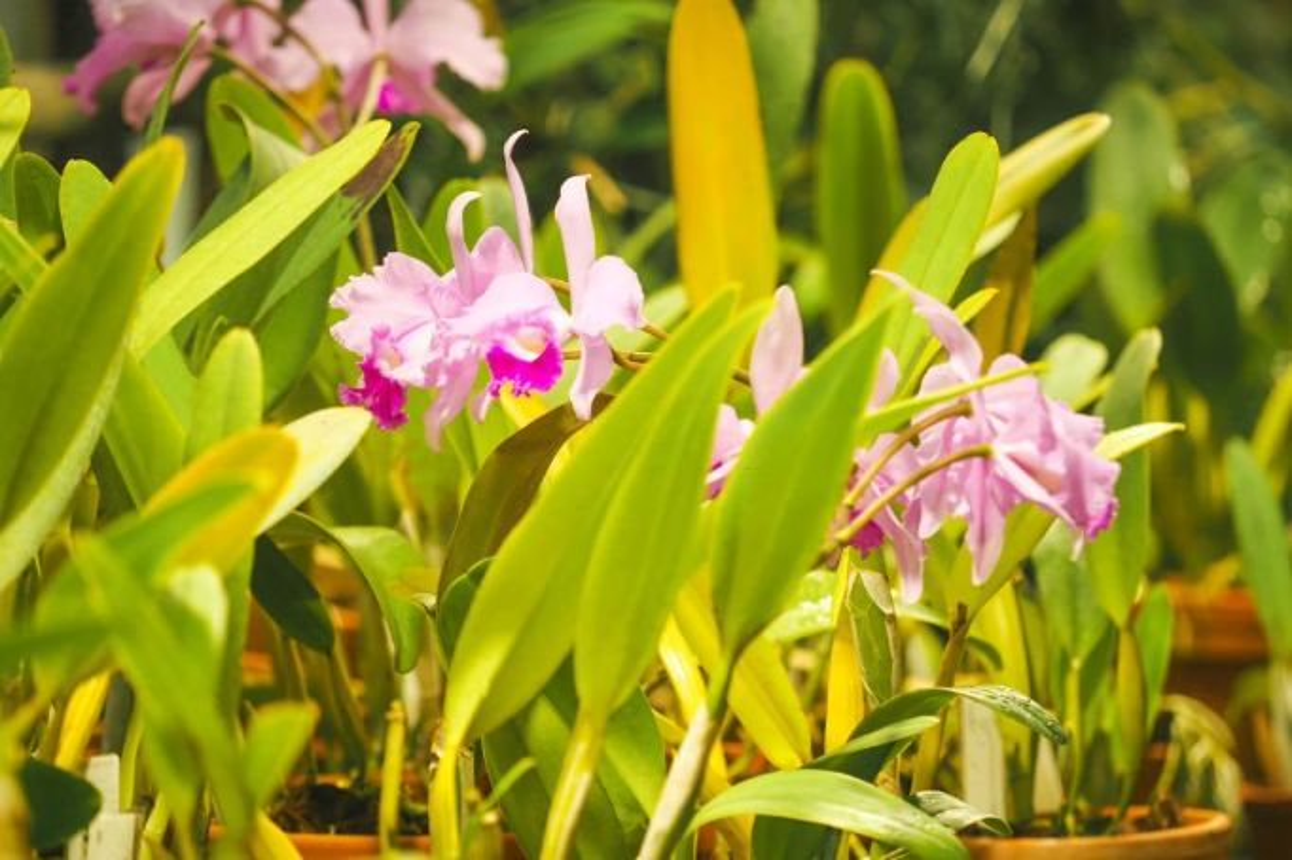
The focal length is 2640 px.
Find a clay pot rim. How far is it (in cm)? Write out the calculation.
Position in the image: (1124, 840)
Endpoints: (961, 840), (1232, 824)
Size in pixels = √((1232 - 961)² + (840 - 824)²) = 271 px
Actual size ≈ 14.2 cm
Depth = focal length · actual size / size in pixels = 2640 · 14.2 / 271 = 138.3 cm
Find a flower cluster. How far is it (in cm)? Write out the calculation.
Position in the image: (944, 447)
Endpoints: (724, 410), (1114, 497)
Size in pixels = √((1114 - 724)² + (497 - 410)²) = 400 px
Actual size ≈ 16.6 cm
Depth = focal length · actual size / size in pixels = 2640 · 16.6 / 400 = 109.6 cm
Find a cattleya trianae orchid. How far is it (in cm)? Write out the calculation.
Position in the image: (487, 317)
Endpoints: (343, 389), (631, 271)
Size in pixels = √((631 - 343)² + (389 - 271)²) = 311 px
Actual size ≈ 13.0 cm
Depth = focal length · actual size / size in pixels = 2640 · 13.0 / 311 = 110.4 cm
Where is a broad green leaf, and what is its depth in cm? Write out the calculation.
Position in the image: (554, 554)
Endpoints: (448, 743), (728, 296)
Size in pixels = √((728 - 448)² + (743 - 296)²) = 527 px
Actual size ≈ 20.7 cm
Depth = focal length · actual size / size in pixels = 2640 · 20.7 / 527 = 103.7 cm
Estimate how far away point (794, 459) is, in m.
1.00
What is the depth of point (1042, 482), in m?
1.08
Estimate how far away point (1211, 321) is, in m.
2.16
